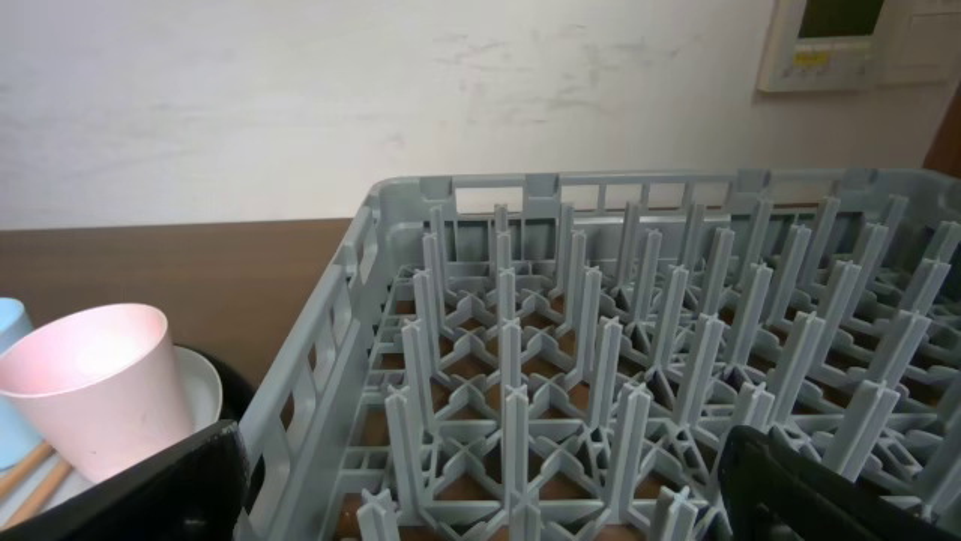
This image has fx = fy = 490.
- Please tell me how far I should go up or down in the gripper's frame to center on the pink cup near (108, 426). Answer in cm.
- 10.4 cm down
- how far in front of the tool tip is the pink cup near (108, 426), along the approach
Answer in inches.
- 4.6 in
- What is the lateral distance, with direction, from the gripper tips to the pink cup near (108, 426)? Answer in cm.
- 18.8 cm to the left
